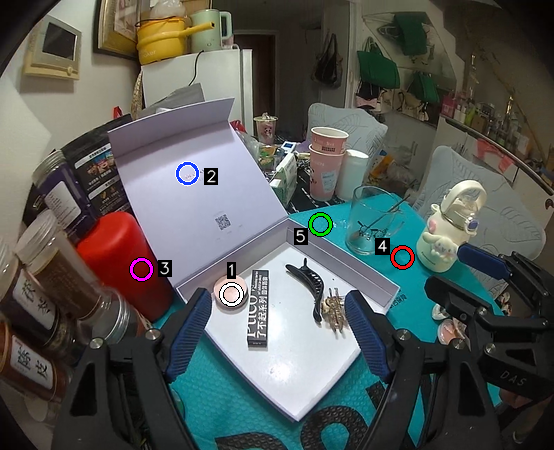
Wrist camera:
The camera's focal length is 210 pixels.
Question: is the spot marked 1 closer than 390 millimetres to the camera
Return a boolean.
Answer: True

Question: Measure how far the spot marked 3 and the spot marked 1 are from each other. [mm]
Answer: They're about 130 millimetres apart.

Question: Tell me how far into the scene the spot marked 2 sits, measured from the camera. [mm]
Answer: It's about 298 millimetres away.

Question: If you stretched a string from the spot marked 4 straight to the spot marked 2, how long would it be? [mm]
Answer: Roughly 425 millimetres.

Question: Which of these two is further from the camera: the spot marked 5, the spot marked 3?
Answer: The spot marked 5 is farther.

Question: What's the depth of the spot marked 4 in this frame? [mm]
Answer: 374 millimetres or so.

